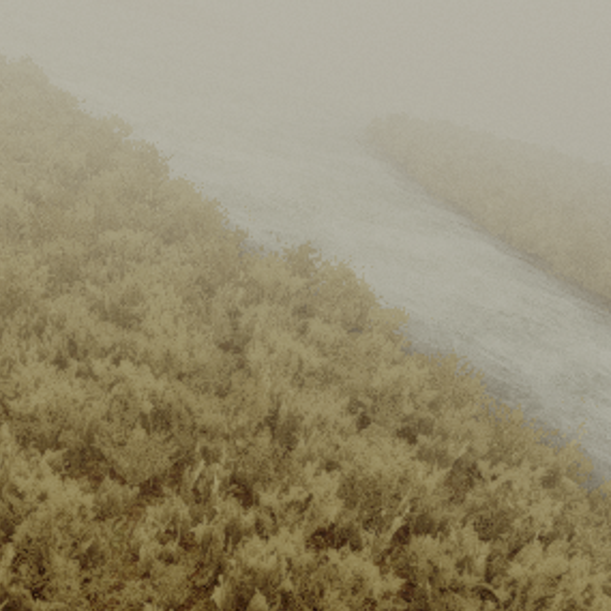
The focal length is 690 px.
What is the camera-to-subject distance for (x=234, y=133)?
1976cm

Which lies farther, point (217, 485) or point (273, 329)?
point (273, 329)

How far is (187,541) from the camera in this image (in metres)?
4.41

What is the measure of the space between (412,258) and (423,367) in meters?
6.27

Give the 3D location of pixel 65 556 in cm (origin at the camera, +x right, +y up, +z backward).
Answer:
(-139, -145, -377)

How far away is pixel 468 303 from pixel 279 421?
6.38 meters

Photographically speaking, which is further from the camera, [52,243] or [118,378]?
[52,243]

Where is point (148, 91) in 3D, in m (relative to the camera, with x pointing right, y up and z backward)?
(-4.82, 6.36, -22.61)

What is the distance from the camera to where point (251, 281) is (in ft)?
27.3

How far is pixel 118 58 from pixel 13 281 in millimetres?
23573

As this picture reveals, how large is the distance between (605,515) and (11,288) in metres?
5.51

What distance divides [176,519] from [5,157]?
715 cm

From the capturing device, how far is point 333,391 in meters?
6.04

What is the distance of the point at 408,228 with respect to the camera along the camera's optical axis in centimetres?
1500

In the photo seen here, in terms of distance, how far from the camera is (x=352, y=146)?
22.5 metres

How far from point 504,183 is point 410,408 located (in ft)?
48.7

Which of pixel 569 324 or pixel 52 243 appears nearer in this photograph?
pixel 52 243

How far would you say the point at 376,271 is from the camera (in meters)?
11.5

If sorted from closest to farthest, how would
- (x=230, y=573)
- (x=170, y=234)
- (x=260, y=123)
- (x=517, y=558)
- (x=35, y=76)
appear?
(x=230, y=573)
(x=517, y=558)
(x=170, y=234)
(x=35, y=76)
(x=260, y=123)

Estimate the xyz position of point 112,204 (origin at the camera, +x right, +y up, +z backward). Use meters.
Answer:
(-2.39, 1.18, -8.86)

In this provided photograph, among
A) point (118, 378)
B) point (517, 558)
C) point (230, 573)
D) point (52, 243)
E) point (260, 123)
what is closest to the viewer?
point (230, 573)

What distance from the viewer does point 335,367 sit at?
6.67 m
